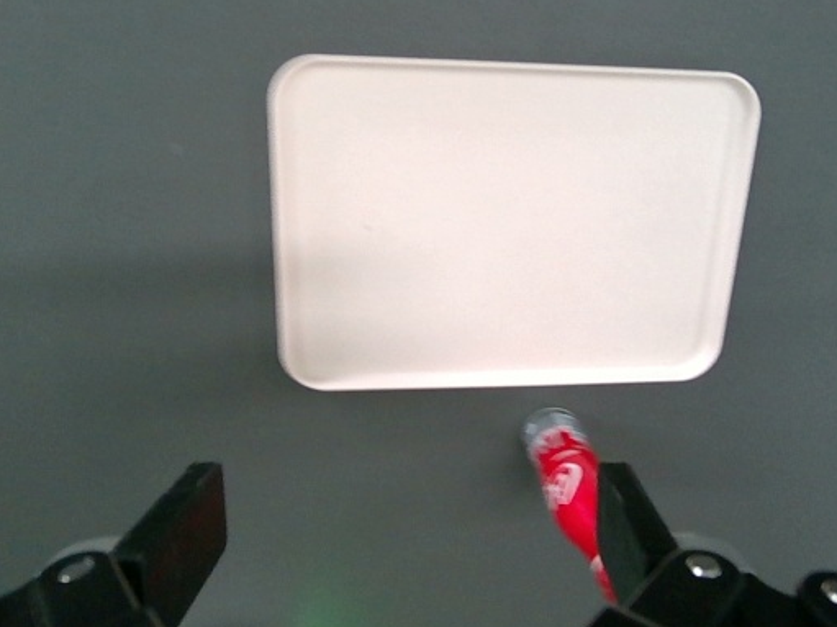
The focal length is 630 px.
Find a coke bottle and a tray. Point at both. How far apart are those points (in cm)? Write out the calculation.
Coke bottle: at (567, 493), depth ≈ 46.5 cm
Tray: at (510, 223), depth ≈ 51.0 cm
Difference in the image plane ≈ 20.5 cm
Depth difference = 51.0 - 46.5 = 4.5 cm
Straight-line distance = √(difference in the image plane² + depth difference²) = √(20.5² + 4.5²) = 21.0 cm
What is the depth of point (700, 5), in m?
0.479
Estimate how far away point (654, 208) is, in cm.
52.2
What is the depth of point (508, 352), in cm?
54.3
